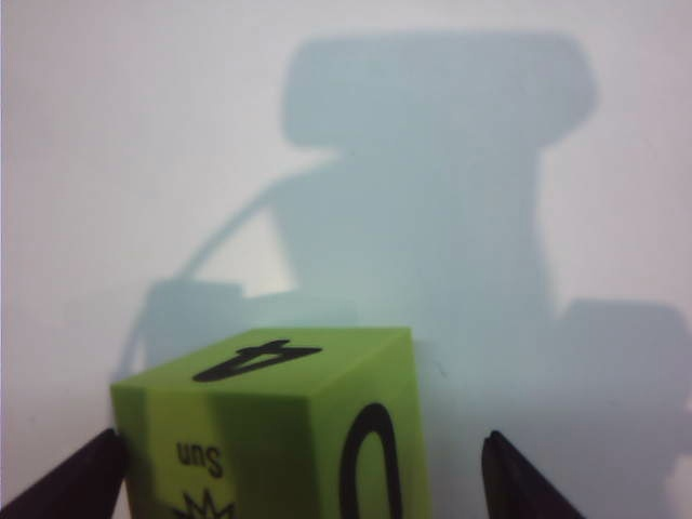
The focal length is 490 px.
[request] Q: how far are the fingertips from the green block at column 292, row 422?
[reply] 14 millimetres.
